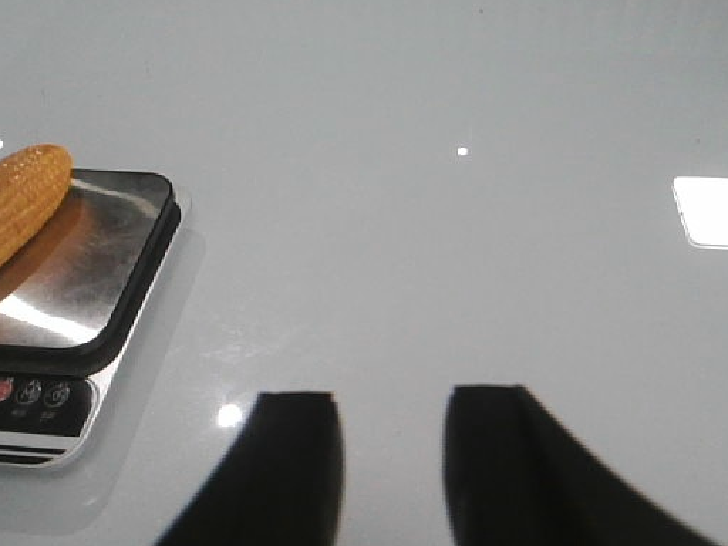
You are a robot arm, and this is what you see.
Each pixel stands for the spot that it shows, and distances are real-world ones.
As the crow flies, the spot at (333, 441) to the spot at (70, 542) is 0.28 meters.
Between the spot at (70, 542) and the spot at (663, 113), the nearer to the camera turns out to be the spot at (70, 542).
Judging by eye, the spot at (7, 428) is 0.34 meters from the camera.
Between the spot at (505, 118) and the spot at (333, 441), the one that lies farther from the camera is the spot at (505, 118).
